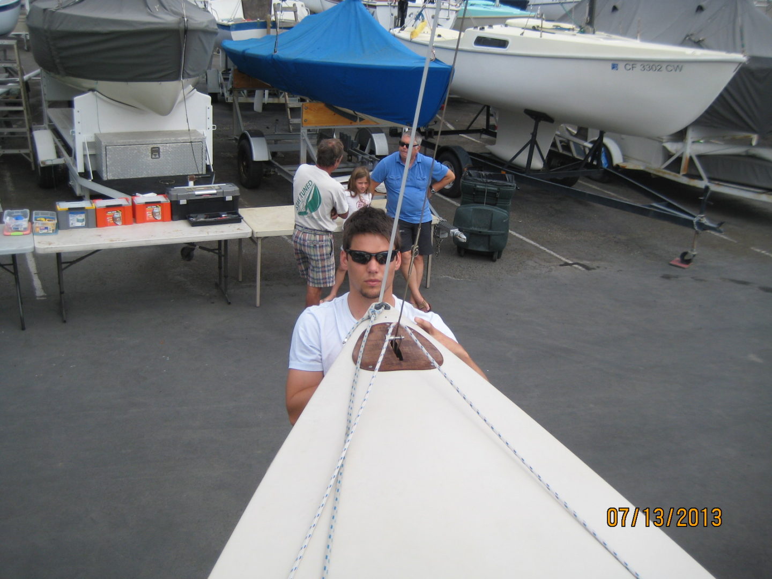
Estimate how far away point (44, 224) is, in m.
5.590
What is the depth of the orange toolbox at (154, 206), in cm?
610.9
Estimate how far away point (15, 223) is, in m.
5.461
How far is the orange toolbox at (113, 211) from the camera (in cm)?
590.2
